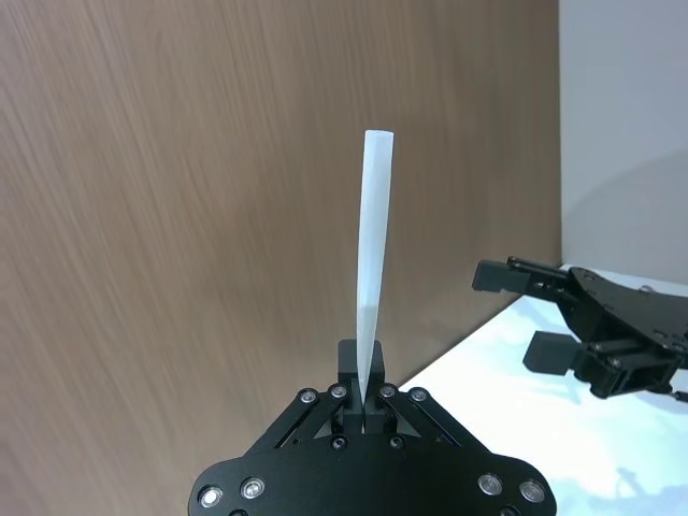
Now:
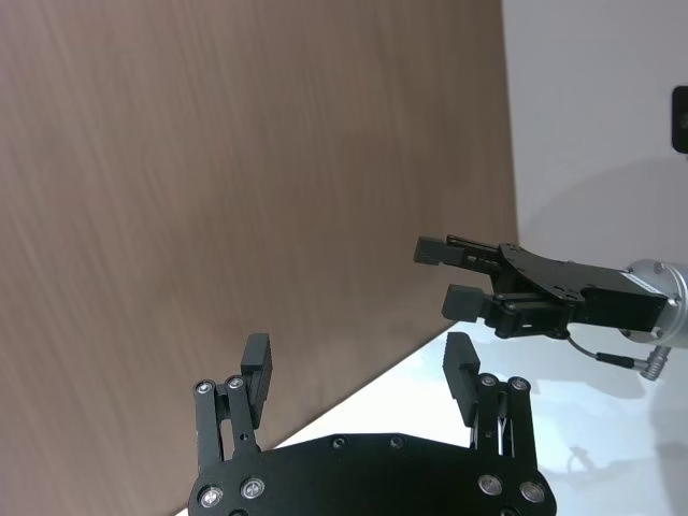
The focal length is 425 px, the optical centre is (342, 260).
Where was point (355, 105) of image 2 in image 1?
[406, 92]
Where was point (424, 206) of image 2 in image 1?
[466, 201]
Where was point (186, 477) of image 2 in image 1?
hidden
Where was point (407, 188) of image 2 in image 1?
[452, 182]
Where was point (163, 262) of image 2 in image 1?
[205, 259]
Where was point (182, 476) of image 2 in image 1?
hidden
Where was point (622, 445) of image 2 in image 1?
[676, 471]
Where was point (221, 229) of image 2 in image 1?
[264, 224]
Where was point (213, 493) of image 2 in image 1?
on the gripper
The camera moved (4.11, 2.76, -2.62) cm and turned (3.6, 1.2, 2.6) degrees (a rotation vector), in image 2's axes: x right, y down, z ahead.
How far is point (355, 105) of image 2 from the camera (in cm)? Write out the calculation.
Match in image 1: (406, 92)
Lens distortion: small
Corrected for the turn = (406, 92) rotated by (-3.6, -1.2, -2.6) degrees = (389, 120)
Parallax in x = 389 - 355 = 34 px
Pixels from centre = 389 - 342 = 47 px
Depth = (focal length × move right - pixels from centre × move ahead) / parallax = (425 × 4.11 - 47 × (-2.62)) / 34 = (1746.75 - (-123.14)) / 34 = 1869.89 / 34 = 55.0 cm
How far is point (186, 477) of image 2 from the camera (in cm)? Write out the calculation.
Match in image 1: hidden, so can't triangulate
Depth ≈ 46.7 cm
